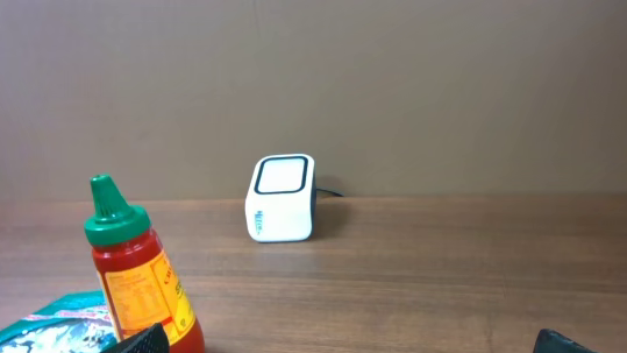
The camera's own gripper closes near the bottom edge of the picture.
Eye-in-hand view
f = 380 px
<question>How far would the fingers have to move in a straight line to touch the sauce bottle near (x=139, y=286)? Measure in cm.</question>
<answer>22.6 cm.</answer>
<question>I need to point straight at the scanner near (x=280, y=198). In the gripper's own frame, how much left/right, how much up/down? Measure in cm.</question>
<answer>9.5 cm left, 12.5 cm down.</answer>
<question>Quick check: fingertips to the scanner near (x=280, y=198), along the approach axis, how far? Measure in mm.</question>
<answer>388 mm.</answer>
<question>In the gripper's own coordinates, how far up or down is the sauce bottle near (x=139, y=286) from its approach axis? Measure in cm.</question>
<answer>8.8 cm down.</answer>
